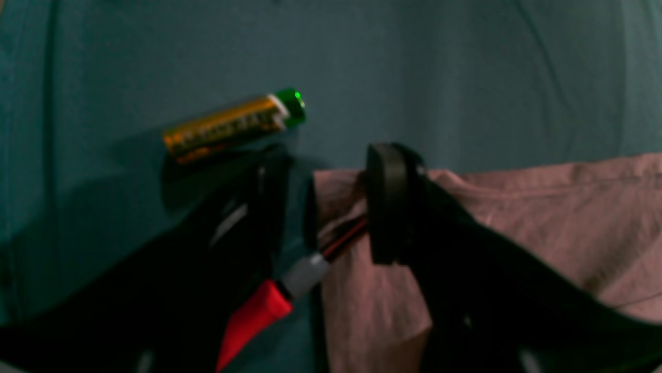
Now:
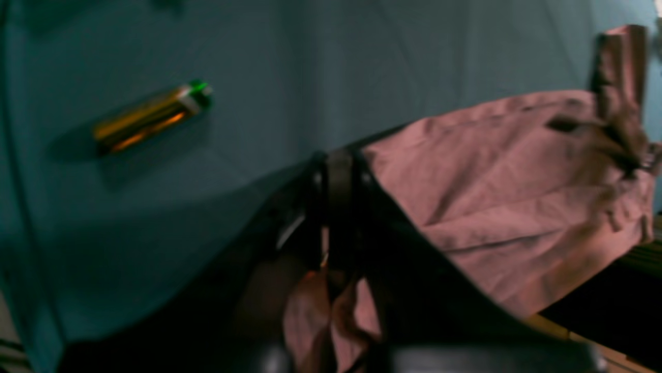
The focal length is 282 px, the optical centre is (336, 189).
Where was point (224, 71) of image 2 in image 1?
[321, 82]
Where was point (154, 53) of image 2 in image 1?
[248, 54]
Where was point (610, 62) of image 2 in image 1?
out of view
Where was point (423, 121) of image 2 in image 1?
[565, 171]
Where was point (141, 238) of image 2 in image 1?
hidden
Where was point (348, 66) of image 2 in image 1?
[473, 90]
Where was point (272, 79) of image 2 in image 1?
[376, 97]
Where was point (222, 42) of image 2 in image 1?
[325, 48]
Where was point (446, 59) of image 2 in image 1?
[601, 94]
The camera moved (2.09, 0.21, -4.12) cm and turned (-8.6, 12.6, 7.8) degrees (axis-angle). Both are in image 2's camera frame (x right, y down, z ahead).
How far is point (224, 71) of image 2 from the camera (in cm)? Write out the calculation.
Same point in image 1: (321, 82)
Lens distortion: small
With the camera's turn undone = (321, 82) rotated by (8.6, -12.6, -7.8) degrees = (234, 32)
Shift in y = 32 − 71 = -39 px
Pixels from centre = 32 − 189 = -157 px
Depth = (focal length × move down − pixels from centre × move ahead) / shift = (282 × 0.21 − (-157) × (-4.12)) / (-39) = (59.22 − 646.84) / (-39) = -587.62 / (-39) = 15.1 cm
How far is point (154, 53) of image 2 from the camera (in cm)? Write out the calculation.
Same point in image 1: (248, 54)
Lens distortion: small
With the camera's turn undone = (248, 54) rotated by (8.6, -12.6, -7.8) degrees = (135, -1)
Shift in y = -1 − 53 = -54 px
Pixels from centre = -1 − 189 = -190 px
Depth = (focal length × move down − pixels from centre × move ahead) / shift = (282 × 0.21 − (-190) × (-4.12)) / (-54) = (59.22 − 782.8) / (-54) = -723.58 / (-54) = 13.4 cm
